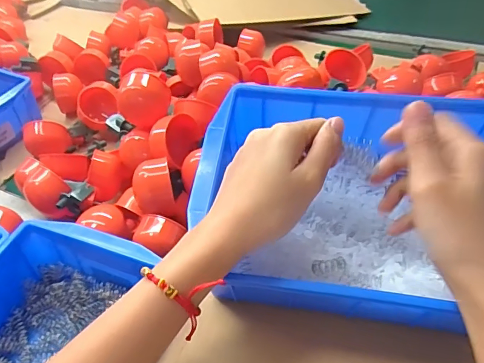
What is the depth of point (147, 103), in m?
0.47
